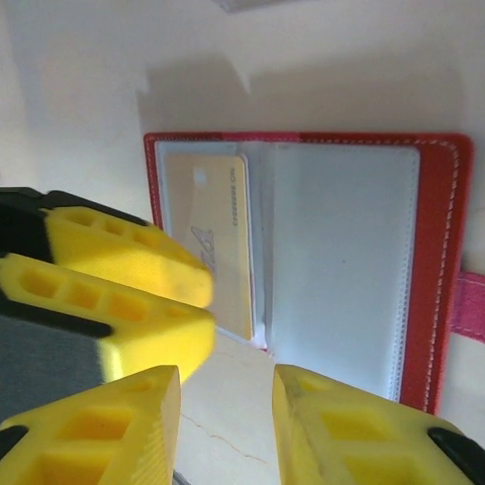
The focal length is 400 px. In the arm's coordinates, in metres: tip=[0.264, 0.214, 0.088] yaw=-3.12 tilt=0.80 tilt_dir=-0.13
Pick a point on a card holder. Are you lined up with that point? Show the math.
Card holder: at (346, 211)
Going straight down, the gripper lands at: (373, 287)
Offset right in the picture ≈ -0.014 m
Offset up in the picture ≈ 0.025 m
Picture right, in the arm's axes = (cos(yaw), sin(yaw)) = (cos(-3.12), sin(-3.12)) = (-1.000, -0.022)
Picture up, in the arm's axes = (-sin(yaw), cos(yaw)) = (0.022, -1.000)
Move = offset right · picture right + offset up · picture up = -0.014 · (-1.000, -0.022) + 0.025 · (0.022, -1.000) = (0.015, -0.025) m
Goal = tip + move = (0.264, 0.214) + (0.015, -0.025) = (0.279, 0.189) m
Distance to move = √(0.015² + (-0.025)²) = 0.029 m
Lined up (within 0.02 m)? 0.029 ≥ 0.02, so no
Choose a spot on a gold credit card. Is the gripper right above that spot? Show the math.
Gold credit card: at (206, 209)
Going straight down, the gripper lands at: (373, 287)
Offset right in the picture ≈ -0.078 m
Offset up in the picture ≈ 0.015 m
Picture right, in the arm's axes = (cos(yaw), sin(yaw)) = (cos(-3.12), sin(-3.12)) = (-1.000, -0.022)
Picture up, in the arm's axes = (-sin(yaw), cos(yaw)) = (0.022, -1.000)
Move = offset right · picture right + offset up · picture up = -0.078 · (-1.000, -0.022) + 0.015 · (0.022, -1.000) = (0.078, -0.013) m
Goal = tip + move = (0.264, 0.214) + (0.078, -0.013) = (0.342, 0.201) m
Distance to move = √(0.078² + (-0.013)²) = 0.079 m
Lined up (within 0.02 m)? 0.079 ≥ 0.02, so no
